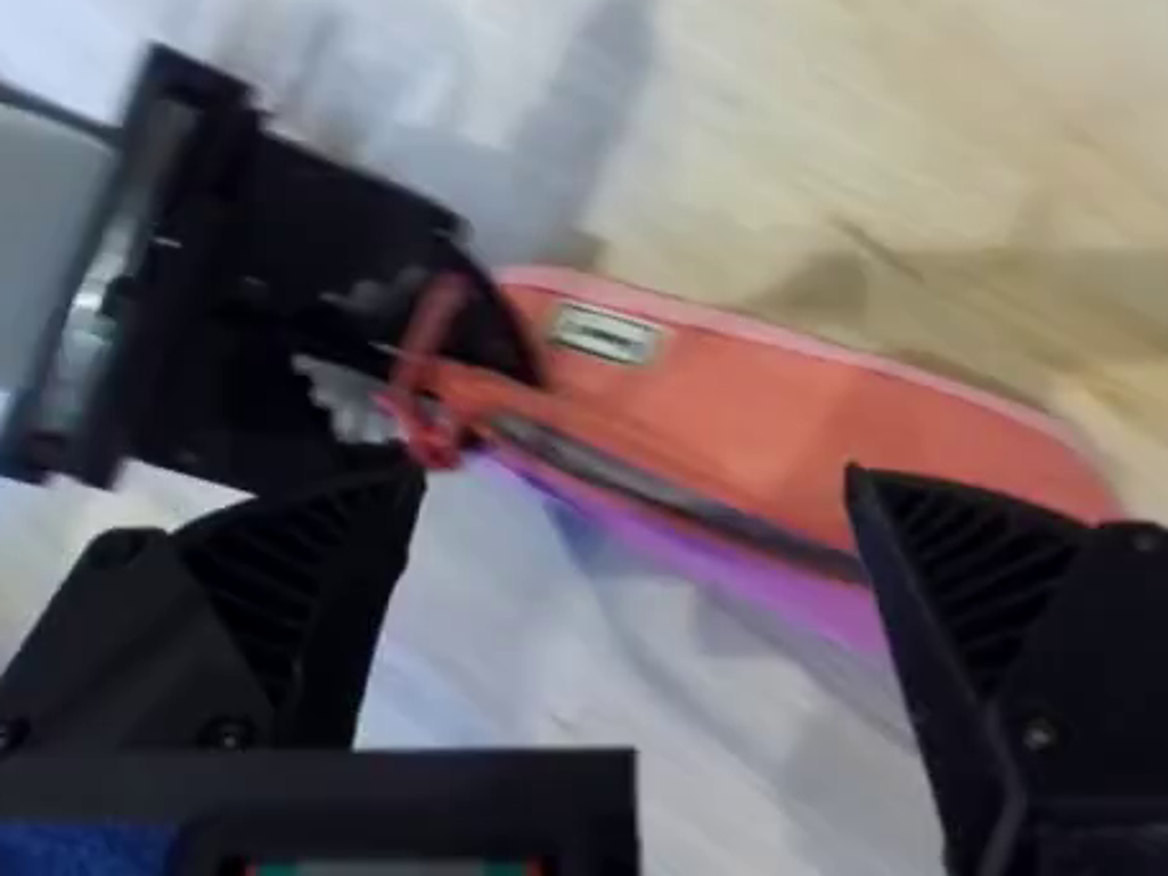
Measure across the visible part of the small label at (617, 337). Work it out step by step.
Actual span ≈ 3.3 cm
Opposite edges: (555, 319), (656, 349)
Span in pixels = √((656 − 555)² + (349 − 319)²) = 105 px
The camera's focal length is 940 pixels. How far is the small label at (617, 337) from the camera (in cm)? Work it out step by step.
Distance from the camera = focal length × actual span / span in pixels = 940 × 3.3 / 105 = 29.5 cm
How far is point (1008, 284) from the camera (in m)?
0.312
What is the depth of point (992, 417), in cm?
27.7
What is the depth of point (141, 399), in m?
0.207
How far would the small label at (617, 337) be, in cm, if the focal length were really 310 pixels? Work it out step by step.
Distance from the camera = focal length × actual span / span in pixels = 310 × 3.3 / 105 = 9.7 cm
